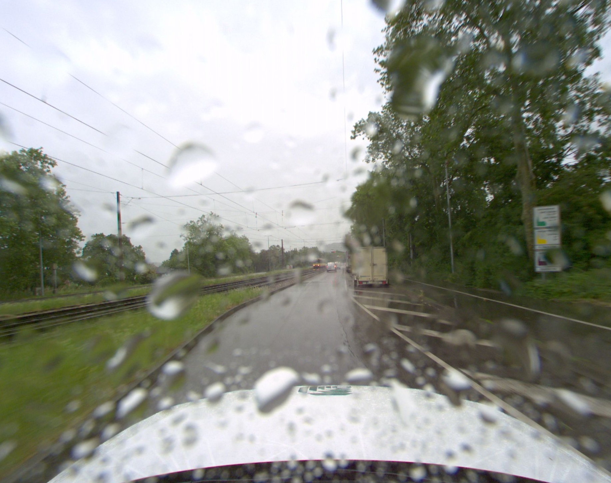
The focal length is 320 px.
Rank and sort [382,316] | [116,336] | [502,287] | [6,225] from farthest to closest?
[6,225]
[382,316]
[502,287]
[116,336]

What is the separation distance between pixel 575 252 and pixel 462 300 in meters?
3.93

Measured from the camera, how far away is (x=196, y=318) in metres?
7.91

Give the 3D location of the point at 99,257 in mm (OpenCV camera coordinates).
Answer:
(-35071, 2832, 57118)

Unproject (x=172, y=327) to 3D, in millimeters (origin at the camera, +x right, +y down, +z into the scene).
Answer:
(-2642, 1709, 6488)

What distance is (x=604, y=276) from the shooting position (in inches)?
365

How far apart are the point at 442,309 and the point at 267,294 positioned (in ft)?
29.4

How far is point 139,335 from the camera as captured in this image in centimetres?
545

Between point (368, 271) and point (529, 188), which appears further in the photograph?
point (368, 271)

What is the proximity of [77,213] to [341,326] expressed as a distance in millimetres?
33756

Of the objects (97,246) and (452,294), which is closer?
(452,294)

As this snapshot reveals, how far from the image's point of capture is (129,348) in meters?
4.86

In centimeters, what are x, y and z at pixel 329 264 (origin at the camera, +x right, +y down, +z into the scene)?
(455, 427, 5875)

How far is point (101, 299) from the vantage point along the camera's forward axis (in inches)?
638

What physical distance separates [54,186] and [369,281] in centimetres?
3203

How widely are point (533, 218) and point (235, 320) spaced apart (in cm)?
1053

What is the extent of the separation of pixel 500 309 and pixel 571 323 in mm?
2075

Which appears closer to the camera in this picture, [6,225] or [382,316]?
[382,316]

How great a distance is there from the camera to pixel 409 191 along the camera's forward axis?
29.4 metres

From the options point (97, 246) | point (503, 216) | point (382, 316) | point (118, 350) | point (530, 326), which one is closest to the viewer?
point (118, 350)

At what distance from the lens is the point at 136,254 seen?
62538 mm

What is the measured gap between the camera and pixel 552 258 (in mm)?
10716

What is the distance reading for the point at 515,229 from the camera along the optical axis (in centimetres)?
1136
